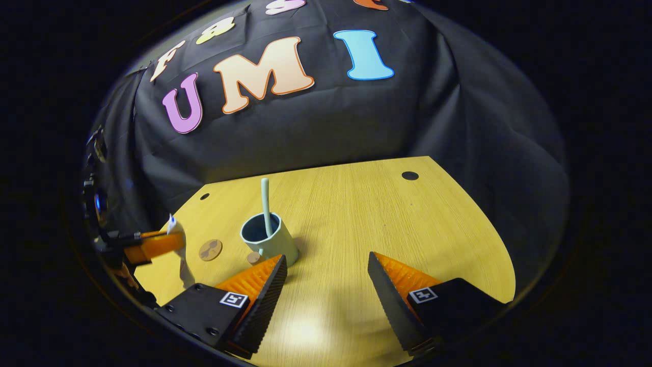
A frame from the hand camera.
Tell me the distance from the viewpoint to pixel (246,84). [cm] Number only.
45.3
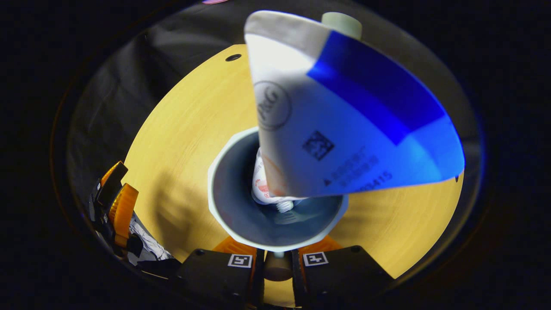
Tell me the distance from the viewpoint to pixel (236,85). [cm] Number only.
32.0
